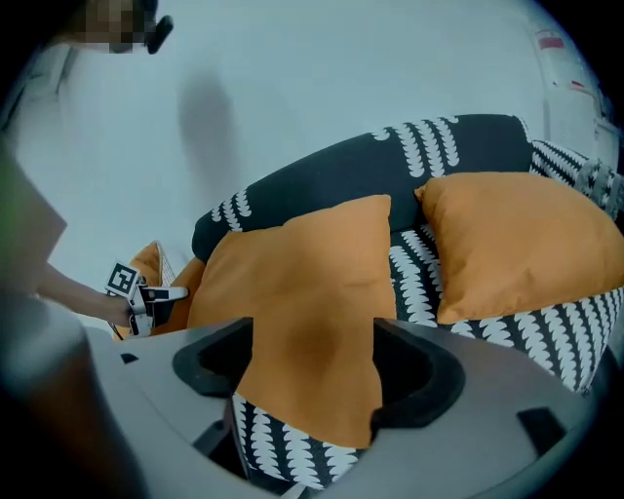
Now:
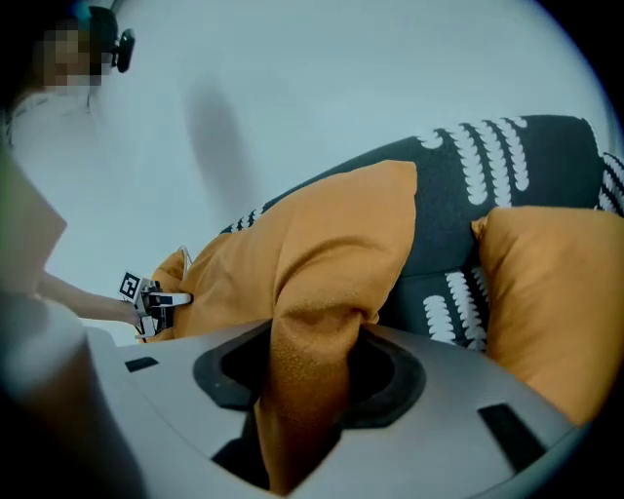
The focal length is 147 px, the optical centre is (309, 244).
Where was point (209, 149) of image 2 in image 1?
[196, 137]
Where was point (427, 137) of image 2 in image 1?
[378, 133]
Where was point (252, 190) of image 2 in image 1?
[234, 173]
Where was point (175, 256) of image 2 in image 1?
[149, 248]
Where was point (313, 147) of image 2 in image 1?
[293, 139]
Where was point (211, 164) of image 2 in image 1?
[196, 151]
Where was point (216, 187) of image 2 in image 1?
[199, 173]
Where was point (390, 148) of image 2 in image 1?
[351, 141]
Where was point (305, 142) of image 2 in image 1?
[287, 135]
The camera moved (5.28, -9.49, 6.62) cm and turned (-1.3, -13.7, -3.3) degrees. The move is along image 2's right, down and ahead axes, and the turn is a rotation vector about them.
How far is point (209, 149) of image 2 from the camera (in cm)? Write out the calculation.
In image 1: (196, 137)
Lens distortion: too large to triangulate
Depth by eye ≈ 38.6 cm
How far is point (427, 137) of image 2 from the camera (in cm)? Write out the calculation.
In image 1: (378, 133)
Lens distortion: too large to triangulate
Depth by eye ≈ 20.3 cm
